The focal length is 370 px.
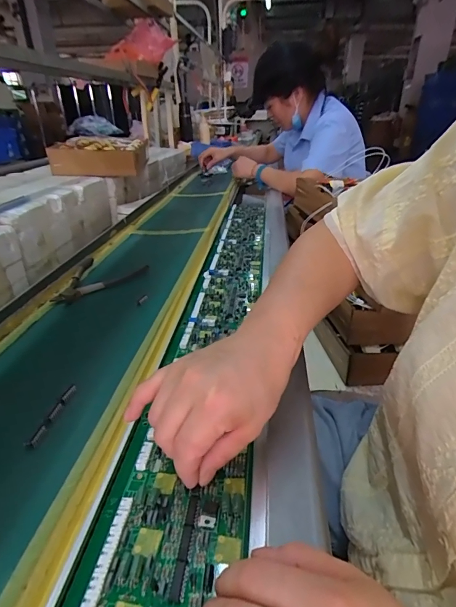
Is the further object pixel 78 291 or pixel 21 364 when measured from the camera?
pixel 78 291

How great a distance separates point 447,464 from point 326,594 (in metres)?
0.121

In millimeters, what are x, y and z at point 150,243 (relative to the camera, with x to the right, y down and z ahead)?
(-150, -116, 704)

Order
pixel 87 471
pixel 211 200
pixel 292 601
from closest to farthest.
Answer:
pixel 292 601 < pixel 87 471 < pixel 211 200

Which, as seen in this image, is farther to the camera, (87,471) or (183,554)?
(87,471)

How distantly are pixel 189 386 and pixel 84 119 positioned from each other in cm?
271.6

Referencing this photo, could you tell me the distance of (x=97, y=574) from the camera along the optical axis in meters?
0.207

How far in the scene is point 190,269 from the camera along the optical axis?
587 millimetres

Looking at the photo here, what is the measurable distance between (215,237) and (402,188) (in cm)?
44.3

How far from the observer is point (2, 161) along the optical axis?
6.941 feet

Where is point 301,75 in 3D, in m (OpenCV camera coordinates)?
(0.244, -0.762, 1.220)

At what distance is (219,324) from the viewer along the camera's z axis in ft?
1.467

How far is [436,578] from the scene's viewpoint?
0.830 ft

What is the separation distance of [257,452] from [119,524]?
10.5 centimetres

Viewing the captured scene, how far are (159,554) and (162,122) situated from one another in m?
2.141

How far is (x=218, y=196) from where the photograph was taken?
1064 mm

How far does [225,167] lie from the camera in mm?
1501

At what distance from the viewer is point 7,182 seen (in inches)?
34.33

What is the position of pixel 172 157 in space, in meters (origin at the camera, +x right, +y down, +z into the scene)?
(-0.244, -0.639, 1.596)

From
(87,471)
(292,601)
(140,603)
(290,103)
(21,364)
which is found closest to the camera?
(292,601)

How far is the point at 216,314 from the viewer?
47.0 centimetres

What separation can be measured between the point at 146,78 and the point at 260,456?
1.451 m

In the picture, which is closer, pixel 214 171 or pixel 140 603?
pixel 140 603
